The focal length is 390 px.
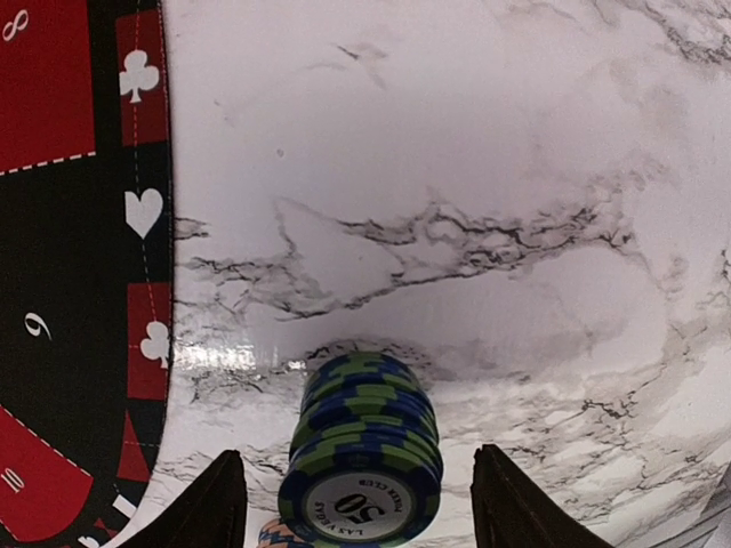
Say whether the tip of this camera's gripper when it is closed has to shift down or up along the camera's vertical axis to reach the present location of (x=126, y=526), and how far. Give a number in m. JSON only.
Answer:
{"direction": "down", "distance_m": 0.071}

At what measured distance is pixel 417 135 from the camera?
0.105 metres

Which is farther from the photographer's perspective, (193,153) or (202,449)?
(202,449)

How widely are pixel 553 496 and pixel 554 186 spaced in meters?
0.137

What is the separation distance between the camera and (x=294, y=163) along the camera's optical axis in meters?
0.106

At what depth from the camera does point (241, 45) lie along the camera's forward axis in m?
0.096

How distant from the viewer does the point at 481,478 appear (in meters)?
0.086

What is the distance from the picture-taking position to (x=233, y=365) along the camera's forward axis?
0.121 m

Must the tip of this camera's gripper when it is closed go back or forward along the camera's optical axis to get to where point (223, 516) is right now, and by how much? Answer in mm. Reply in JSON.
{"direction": "back", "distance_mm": 19}

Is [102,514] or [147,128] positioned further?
[102,514]

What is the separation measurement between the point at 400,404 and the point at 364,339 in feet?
0.099

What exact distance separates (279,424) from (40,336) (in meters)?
0.096

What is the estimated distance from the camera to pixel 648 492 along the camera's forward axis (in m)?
0.154

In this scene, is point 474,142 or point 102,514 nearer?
point 474,142

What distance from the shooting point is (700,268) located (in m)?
0.121

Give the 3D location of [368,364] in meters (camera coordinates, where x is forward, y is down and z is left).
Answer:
(0.110, 0.027, -0.003)

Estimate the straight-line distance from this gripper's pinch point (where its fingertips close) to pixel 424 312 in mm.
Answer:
51

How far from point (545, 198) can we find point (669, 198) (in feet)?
0.191

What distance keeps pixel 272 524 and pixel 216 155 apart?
143 mm

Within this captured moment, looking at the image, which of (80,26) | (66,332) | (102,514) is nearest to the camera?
(80,26)

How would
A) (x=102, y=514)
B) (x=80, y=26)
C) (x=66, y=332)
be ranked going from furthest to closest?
1. (x=102, y=514)
2. (x=66, y=332)
3. (x=80, y=26)

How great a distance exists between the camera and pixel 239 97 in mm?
100

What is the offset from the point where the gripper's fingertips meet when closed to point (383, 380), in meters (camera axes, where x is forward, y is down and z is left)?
(0.008, -0.023, -0.006)

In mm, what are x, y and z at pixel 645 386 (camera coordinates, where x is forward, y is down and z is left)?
(133, 50, -125)

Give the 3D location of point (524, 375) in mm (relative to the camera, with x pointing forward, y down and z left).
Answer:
(127, 36, -59)

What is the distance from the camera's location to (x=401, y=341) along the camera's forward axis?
4.76 inches

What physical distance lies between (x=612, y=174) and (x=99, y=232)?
167mm
